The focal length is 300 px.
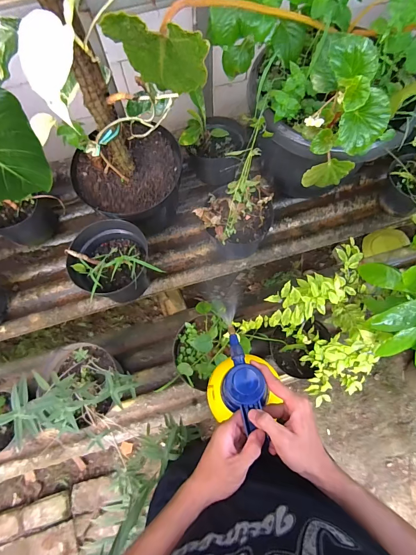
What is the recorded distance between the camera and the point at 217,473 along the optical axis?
1.214 feet

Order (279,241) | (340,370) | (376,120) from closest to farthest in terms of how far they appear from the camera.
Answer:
(376,120), (340,370), (279,241)

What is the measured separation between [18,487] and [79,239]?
134.5cm

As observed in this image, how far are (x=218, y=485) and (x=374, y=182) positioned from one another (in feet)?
3.024

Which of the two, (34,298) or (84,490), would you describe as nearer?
(34,298)

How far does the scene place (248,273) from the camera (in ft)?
5.374

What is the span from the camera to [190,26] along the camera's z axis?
40.09 inches

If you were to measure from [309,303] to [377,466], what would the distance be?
3.542 ft

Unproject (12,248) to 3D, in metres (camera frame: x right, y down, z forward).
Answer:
(-0.570, -0.086, 0.876)

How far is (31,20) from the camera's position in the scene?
40.2cm

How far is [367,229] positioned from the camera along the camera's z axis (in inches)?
34.23

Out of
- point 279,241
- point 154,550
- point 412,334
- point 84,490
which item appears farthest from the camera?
point 84,490

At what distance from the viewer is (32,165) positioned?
1.947 feet

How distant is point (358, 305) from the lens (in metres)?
0.833

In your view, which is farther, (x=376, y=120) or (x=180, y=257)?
(x=180, y=257)

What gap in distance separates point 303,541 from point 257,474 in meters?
0.192

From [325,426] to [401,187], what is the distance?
1.085m

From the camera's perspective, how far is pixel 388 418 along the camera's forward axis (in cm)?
136.6

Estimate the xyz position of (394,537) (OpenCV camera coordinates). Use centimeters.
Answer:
(20.0, 27.8, 32.2)

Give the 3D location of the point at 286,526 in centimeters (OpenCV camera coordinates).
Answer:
(7.8, 24.8, 29.8)

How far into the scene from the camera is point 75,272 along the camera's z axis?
2.258 ft

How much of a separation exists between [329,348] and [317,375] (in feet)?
0.274

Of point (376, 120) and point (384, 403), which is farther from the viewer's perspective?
point (384, 403)
